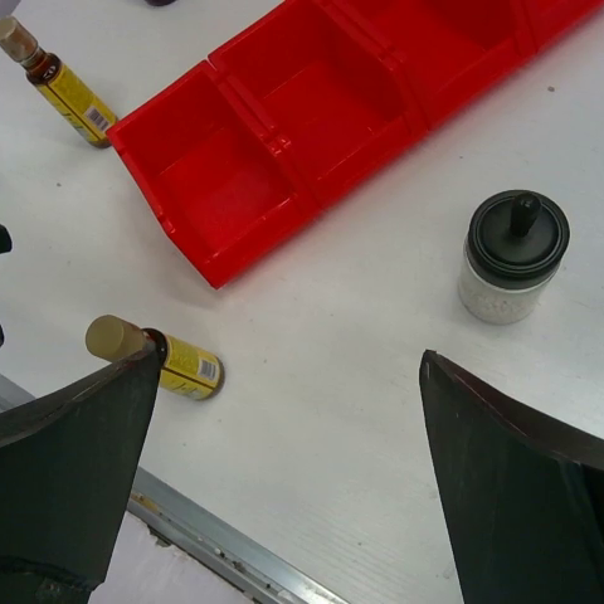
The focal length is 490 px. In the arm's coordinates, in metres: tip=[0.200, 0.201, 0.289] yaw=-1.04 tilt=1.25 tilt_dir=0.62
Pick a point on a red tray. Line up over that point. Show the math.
Red tray: at (262, 137)
Spot straight below the gripper: (382, 444)
Offset right in the picture ≈ -0.082 m
Offset up in the picture ≈ 0.247 m
Picture right, in the arm's axes = (cos(yaw), sin(yaw)) = (cos(-1.04), sin(-1.04)) = (0.506, -0.862)
Picture up, in the arm's axes = (-sin(yaw), cos(yaw)) = (0.862, 0.506)
Move = offset right × picture right + offset up × picture up = -0.082 × (0.506, -0.862) + 0.247 × (0.862, 0.506) = (0.171, 0.196) m
Target = tip + move = (0.200, 0.201) + (0.171, 0.196) = (0.371, 0.397) m
Length of the move = √(0.171² + 0.196²) = 0.260 m
Lined up already (within 0.02 m)? 0.260 ≥ 0.02, so no
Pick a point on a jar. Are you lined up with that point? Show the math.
Jar: at (519, 233)
Spot straight below the gripper: (382, 444)
Offset right in the picture ≈ 0.102 m
Offset up in the picture ≈ 0.116 m
Picture right, in the arm's axes = (cos(yaw), sin(yaw)) = (cos(-1.04), sin(-1.04)) = (0.506, -0.862)
Picture up, in the arm's axes = (-sin(yaw), cos(yaw)) = (0.862, 0.506)
Move = offset right × picture right + offset up × picture up = 0.102 × (0.506, -0.862) + 0.116 × (0.862, 0.506) = (0.152, -0.029) m
Target = tip + move = (0.200, 0.201) + (0.152, -0.029) = (0.352, 0.172) m
Length of the move = √(0.152² + (-0.029)²) = 0.155 m
Lined up (within 0.02 m)? 0.155 ≥ 0.02, so no
